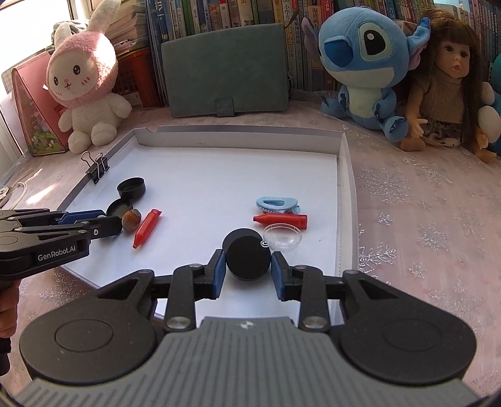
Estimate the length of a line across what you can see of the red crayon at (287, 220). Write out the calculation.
Real size ≈ 4.7 cm
Opposite edges: (253, 217), (307, 222)
Apparent size = √((307 − 253)² + (222 − 217)²) = 54 px
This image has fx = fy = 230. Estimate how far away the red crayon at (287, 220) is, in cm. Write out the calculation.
Depth = focal length × real size ÷ apparent size = 230 × 4.7 ÷ 54 = 20.0 cm
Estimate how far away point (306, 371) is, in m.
0.039
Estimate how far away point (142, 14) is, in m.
0.311
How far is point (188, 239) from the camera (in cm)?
20.2
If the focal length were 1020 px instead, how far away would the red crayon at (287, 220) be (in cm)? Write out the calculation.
Depth = focal length × real size ÷ apparent size = 1020 × 4.7 ÷ 54 = 88.8 cm
